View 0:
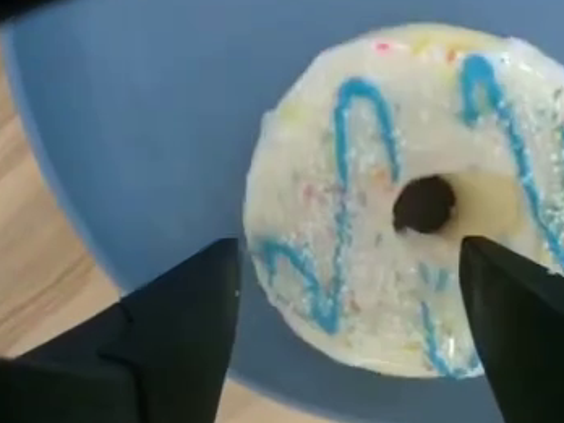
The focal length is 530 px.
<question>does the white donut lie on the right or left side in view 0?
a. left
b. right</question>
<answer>b.</answer>
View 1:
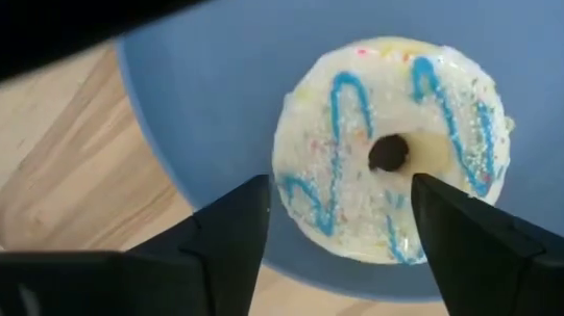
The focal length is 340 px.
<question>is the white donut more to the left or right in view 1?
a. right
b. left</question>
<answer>a.</answer>
